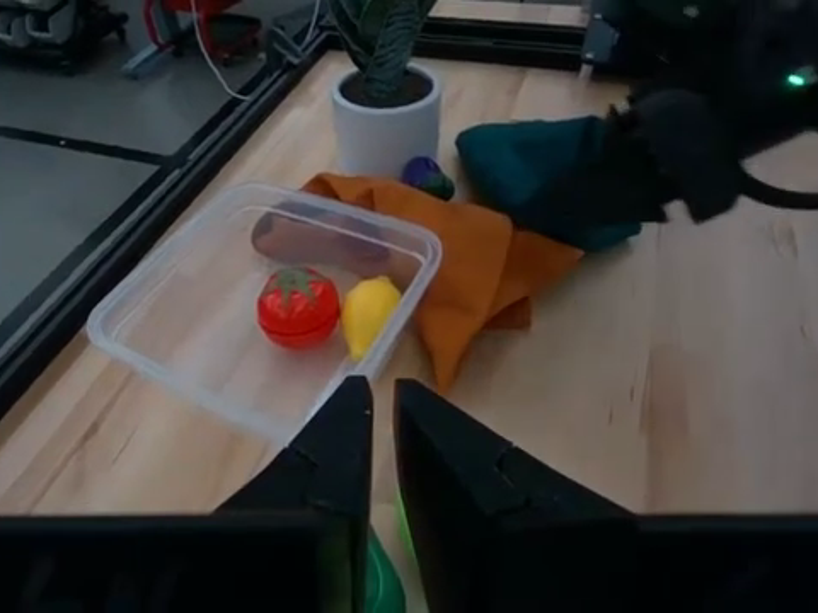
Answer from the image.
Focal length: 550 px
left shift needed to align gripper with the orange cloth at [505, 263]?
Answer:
Nope.
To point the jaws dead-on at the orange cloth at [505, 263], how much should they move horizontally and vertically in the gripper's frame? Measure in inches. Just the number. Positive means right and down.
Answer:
4.0, 1.5
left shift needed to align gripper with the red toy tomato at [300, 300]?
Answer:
Yep.
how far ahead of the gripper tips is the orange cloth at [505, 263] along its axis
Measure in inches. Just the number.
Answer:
10.1
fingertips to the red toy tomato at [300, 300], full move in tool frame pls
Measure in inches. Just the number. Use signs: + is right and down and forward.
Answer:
-1.2, 2.2, 9.1
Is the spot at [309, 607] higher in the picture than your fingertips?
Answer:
Nope.
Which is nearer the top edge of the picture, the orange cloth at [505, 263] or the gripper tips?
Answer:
The orange cloth at [505, 263].
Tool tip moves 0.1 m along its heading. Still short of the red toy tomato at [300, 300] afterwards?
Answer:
Yep.
